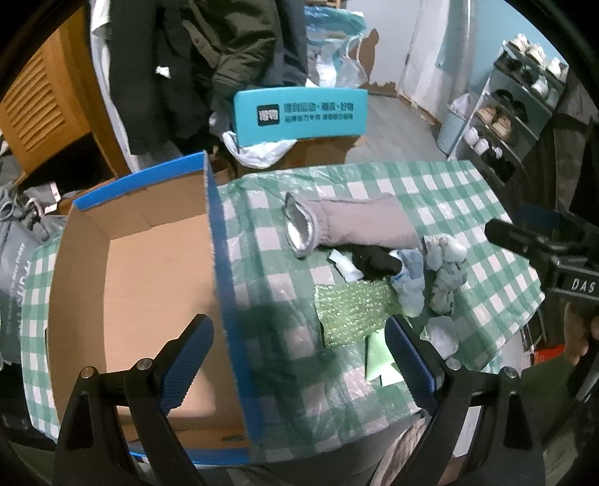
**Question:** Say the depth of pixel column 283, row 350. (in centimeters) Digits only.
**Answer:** 23.9

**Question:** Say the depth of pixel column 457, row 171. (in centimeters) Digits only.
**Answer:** 42.8

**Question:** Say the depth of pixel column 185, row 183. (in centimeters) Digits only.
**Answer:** 26.5

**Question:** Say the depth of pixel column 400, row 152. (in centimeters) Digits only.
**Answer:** 107.0

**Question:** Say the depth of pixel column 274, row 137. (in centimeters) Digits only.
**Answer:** 49.5

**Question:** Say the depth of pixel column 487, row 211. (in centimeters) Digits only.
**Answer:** 38.5

